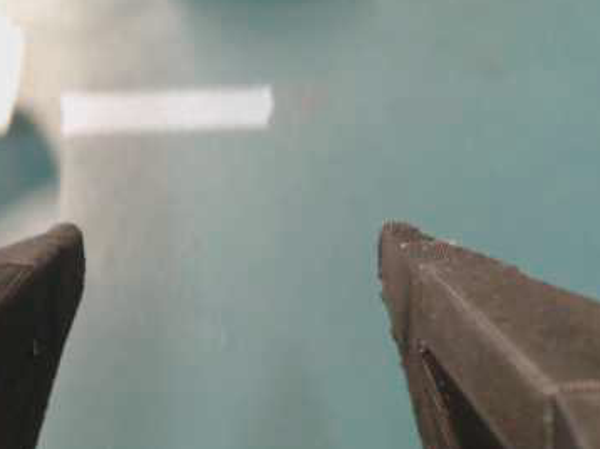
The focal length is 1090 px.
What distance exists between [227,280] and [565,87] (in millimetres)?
144

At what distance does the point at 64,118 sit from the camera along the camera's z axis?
363 mm

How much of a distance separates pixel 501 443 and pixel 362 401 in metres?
0.193

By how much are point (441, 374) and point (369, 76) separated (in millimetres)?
262

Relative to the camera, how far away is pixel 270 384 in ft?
0.980

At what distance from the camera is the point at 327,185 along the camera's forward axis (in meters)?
0.348

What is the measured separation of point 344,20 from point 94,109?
100mm

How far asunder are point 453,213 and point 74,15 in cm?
16.1

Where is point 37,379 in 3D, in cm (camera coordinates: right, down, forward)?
(-3.3, 1.9, 13.4)

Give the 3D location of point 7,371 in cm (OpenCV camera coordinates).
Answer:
(-3.4, 1.7, 12.5)

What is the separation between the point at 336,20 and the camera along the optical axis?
15.89 inches

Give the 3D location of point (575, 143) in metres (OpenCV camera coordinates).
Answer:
(0.091, -0.027, 0.364)

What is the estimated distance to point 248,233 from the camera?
1.094 feet

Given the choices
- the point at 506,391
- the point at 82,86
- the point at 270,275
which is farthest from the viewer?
the point at 82,86

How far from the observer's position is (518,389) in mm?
98

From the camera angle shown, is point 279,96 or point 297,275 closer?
point 297,275

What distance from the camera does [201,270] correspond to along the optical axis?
0.323m

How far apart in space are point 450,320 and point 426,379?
0.057 feet

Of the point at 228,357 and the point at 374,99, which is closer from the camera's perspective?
the point at 228,357

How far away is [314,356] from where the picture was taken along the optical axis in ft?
1.002

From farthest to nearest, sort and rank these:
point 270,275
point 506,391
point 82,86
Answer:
point 82,86, point 270,275, point 506,391

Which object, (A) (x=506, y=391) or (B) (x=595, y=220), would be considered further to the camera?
(B) (x=595, y=220)

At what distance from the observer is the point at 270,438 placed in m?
0.288
